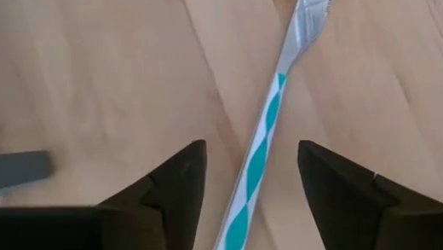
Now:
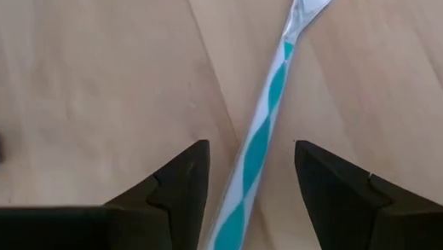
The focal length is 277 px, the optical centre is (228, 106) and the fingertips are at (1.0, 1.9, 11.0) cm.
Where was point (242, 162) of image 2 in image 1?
[246, 171]
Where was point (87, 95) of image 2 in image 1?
[118, 119]
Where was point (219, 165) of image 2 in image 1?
[226, 175]
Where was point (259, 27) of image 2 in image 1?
[257, 59]
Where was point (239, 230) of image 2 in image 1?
[244, 230]
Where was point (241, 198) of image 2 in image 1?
[245, 201]
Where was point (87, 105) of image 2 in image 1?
[118, 127]
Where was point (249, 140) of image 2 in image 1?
[251, 154]
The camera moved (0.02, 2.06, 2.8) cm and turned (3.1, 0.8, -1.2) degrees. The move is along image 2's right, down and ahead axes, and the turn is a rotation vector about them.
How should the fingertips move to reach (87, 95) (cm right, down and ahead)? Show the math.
Same point in image 1: (118, 119)
Lens distortion: small
Corrected for the turn = (118, 119) rotated by (-3.1, -0.8, 1.2) degrees = (113, 132)
Shift in y = 132 − 95 = 37 px
Pixels from centre = 132 − 106 = 26 px
Depth = (focal length × move down − pixels from centre × move ahead) / shift = (277 × 2.06 − 26 × 2.8) / 37 = (570.62 − 72.8) / 37 = 497.82 / 37 = 13.5 cm
Right of the camera = (x − centre x) × depth / focal length = (87 − 228) × 13.5 / 277 = -6.9 cm
Down from the camera = (y − centre y) × depth / focal length = (95 − 106) × 13.5 / 277 = -0.5 cm
Offset = (right, down, depth) − fingertips = (-6.9, -0.5, 13.5) − (1.0, 1.9, 11.0) = (-7.9, -2.4, 2.5) cm
Between the fingers? no
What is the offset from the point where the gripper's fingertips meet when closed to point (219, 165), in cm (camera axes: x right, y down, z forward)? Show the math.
Same point in image 1: (226, 175)
Lens distortion: small
Corrected for the turn = (226, 175) rotated by (-3.1, -0.8, 1.2) degrees = (220, 191)
Shift in y = 191 − 165 = 26 px
Pixels from centre = 191 − 106 = 85 px
Depth = (focal length × move down − pixels from centre × move ahead) / shift = (277 × 2.06 − 85 × 2.8) / 26 = (570.62 − 238) / 26 = 332.62 / 26 = 12.8 cm
Right of the camera = (x − centre x) × depth / focal length = (219 − 228) × 12.8 / 277 = -0.4 cm
Down from the camera = (y − centre y) × depth / focal length = (165 − 106) × 12.8 / 277 = 2.7 cm
Offset = (right, down, depth) − fingertips = (-0.4, 2.7, 12.8) − (1.0, 1.9, 11.0) = (-1.4, 0.8, 1.8) cm
Between the fingers? maybe
